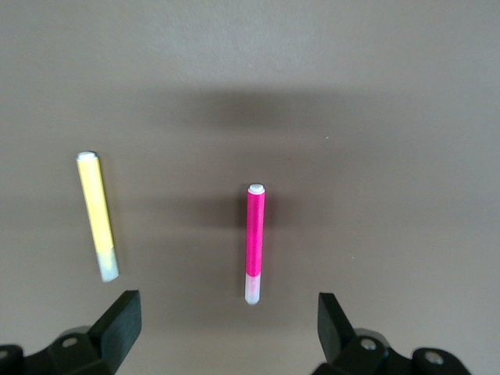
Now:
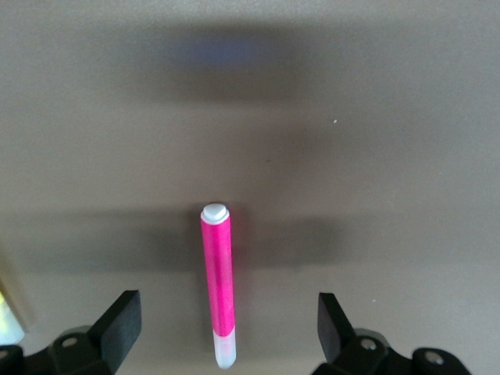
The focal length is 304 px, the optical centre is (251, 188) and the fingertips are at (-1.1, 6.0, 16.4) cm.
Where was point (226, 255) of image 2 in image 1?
[261, 216]
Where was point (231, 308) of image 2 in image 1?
[260, 257]
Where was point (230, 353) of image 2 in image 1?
[256, 293]
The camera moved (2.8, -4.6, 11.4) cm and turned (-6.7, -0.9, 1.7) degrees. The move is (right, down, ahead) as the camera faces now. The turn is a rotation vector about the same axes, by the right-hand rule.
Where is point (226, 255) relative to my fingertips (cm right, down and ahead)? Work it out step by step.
In image 1: (261, 216)
Lens distortion: small
Corrected for the turn = (261, 216) rotated by (6.7, 0.9, -1.7) degrees = (266, 180)
Disparity in y = 180 - 255 = -75 px
Pixels from centre = 180 - 188 = -8 px
Depth = (focal length * move down - pixels from centre * move ahead) / disparity = (304 * (-4.6) - (-8) * 11.4) / (-75) = (-1398.4 - (-91.2)) / (-75) = -1307.2 / (-75) = 17.4 cm
Right of the camera = (x - centre x) * depth / focal length = (226 - 251) * 17.4 / 304 = -1.4 cm
Down from the camera = (y - centre y) * depth / focal length = (255 - 188) * 17.4 / 304 = 3.8 cm
From the fingertips = (right, down, depth) - fingertips = (-1.4, 3.8, 17.4) - (-1.1, 6.0, 16.4) = (-0.3, -2.2, 1.0) cm
Between the fingers? no
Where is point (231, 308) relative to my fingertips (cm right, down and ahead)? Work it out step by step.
In image 1: (260, 257)
Lens distortion: small
Corrected for the turn = (260, 257) rotated by (6.7, 0.9, -1.7) degrees = (266, 220)
Disparity in y = 220 - 308 = -88 px
Pixels from centre = 220 - 188 = 32 px
Depth = (focal length * move down - pixels from centre * move ahead) / disparity = (304 * (-4.6) - 32 * 11.4) / (-88) = (-1398.4 - 364.8) / (-88) = -1763.2 / (-88) = 20.0 cm
Right of the camera = (x - centre x) * depth / focal length = (231 - 251) * 20.0 / 304 = -1.3 cm
Down from the camera = (y - centre y) * depth / focal length = (308 - 188) * 20.0 / 304 = 7.9 cm
From the fingertips = (right, down, depth) - fingertips = (-1.3, 7.9, 20.0) - (-1.1, 6.0, 16.4) = (-0.2, 1.9, 3.6) cm
Between the fingers? no
